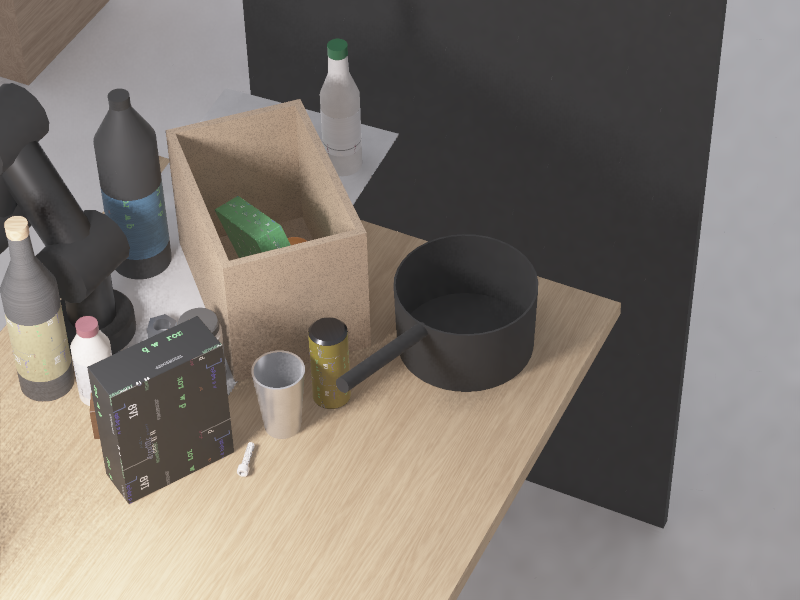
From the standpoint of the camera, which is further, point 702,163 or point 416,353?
point 702,163

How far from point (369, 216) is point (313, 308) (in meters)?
0.78

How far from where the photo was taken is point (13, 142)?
2772mm

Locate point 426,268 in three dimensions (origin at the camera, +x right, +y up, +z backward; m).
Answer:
(0.038, 0.045, -2.979)

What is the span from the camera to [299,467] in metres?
2.81

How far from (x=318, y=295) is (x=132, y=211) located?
12.41 inches

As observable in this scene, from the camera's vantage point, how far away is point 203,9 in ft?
16.31

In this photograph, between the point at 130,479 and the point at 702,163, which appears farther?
the point at 702,163

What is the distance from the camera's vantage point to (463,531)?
2.73 meters

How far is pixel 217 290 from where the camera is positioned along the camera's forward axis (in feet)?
9.39

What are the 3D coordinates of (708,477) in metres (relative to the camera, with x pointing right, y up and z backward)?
(0.577, -0.332, -3.921)

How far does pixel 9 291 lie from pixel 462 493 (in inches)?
25.83

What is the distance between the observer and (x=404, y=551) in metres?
2.71

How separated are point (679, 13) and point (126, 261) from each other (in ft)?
2.89

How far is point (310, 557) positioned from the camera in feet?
8.87

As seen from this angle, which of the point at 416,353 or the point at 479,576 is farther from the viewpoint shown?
the point at 479,576

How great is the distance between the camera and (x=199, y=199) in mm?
2862
